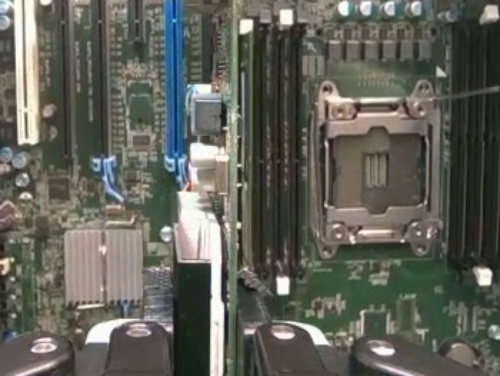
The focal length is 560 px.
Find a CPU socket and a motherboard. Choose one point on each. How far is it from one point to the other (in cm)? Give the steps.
CPU socket: at (373, 145), depth ≈ 32.2 cm
Motherboard: at (373, 63), depth ≈ 32.1 cm
Offset across the image ≈ 4.7 cm
Depth offset = 32.2 - 32.1 = 0.1 cm
Distance = √(offset across the image² + depth offset²) = √(4.7² + 0.1²) = 4.7 cm
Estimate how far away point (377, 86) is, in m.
0.322
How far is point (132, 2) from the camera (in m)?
0.310
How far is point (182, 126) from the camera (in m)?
0.317
